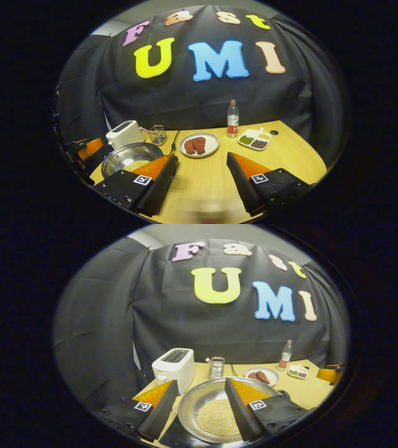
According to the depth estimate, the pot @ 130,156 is 32 cm from the camera.
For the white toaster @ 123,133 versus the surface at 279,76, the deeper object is the surface at 279,76.
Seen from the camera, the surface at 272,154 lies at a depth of 31 cm.
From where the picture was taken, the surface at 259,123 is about 60 cm away.
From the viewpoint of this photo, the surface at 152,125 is 72 cm away.
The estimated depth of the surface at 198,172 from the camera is 33 cm.
